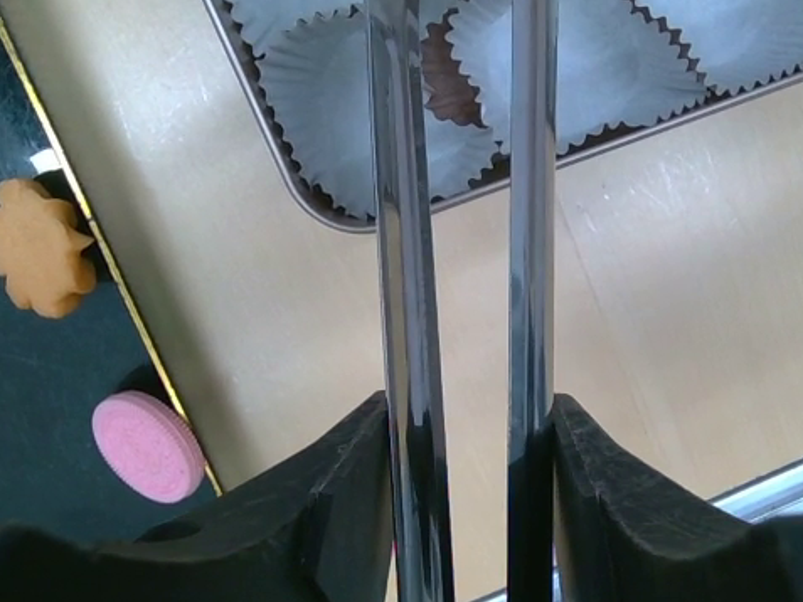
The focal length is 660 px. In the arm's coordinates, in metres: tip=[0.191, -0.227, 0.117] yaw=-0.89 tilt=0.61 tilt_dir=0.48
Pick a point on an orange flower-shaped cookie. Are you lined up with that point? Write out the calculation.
Orange flower-shaped cookie: at (36, 246)
Where the gripper would land if it went straight down: (446, 295)
Offset right in the image ≈ -0.128 m
Offset up in the image ≈ 0.026 m
Image right, in the arm's axes = (cos(yaw), sin(yaw)) = (cos(-0.89), sin(-0.89)) = (0.629, -0.777)
Image up, in the arm's axes = (-sin(yaw), cos(yaw)) = (0.777, 0.629)
Move = offset right × image right + offset up × image up = -0.128 × (0.629, -0.777) + 0.026 × (0.777, 0.629) = (-0.060, 0.116) m
Goal = tip + move = (0.191, -0.227) + (-0.060, 0.116) = (0.131, -0.111) m
Length of the move = √((-0.060)² + 0.116²) = 0.131 m
Lined up (within 0.02 m)? 0.131 ≥ 0.02, so no
